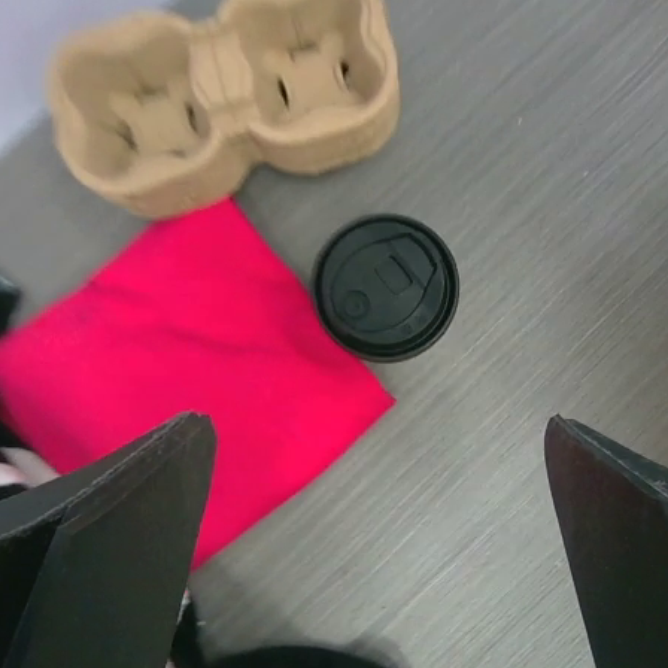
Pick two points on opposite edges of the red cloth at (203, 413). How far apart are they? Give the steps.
True size ≈ 21.3 cm
Endpoints: (96, 277), (276, 505)
Apparent size = √((276 − 96)² + (505 − 277)²) = 290 px
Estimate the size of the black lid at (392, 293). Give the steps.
True size ≈ 8.6 cm
Endpoints: (335, 235), (437, 338)
Apparent size = √((437 − 335)² + (338 − 235)²) = 145 px
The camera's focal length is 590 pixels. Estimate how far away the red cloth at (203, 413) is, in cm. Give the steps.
Distance = focal length × true size ÷ apparent size = 590 × 21.3 ÷ 290 = 43.3 cm
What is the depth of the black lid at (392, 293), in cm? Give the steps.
Distance = focal length × true size ÷ apparent size = 590 × 8.6 ÷ 145 = 35.0 cm
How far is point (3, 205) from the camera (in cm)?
46.0
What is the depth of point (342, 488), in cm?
43.3
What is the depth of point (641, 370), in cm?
42.9
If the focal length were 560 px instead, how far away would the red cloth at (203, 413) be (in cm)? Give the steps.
Distance = focal length × true size ÷ apparent size = 560 × 21.3 ÷ 290 = 41.1 cm
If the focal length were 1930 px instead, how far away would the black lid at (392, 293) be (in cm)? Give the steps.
Distance = focal length × true size ÷ apparent size = 1930 × 8.6 ÷ 145 = 114.5 cm
